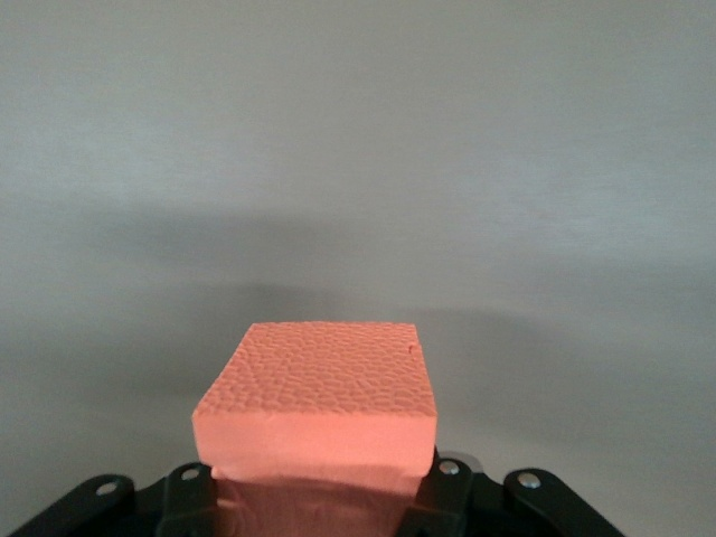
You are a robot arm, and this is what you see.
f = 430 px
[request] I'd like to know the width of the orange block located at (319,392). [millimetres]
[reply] approx. 63 mm
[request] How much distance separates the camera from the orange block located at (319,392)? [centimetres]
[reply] approx. 11.8 cm
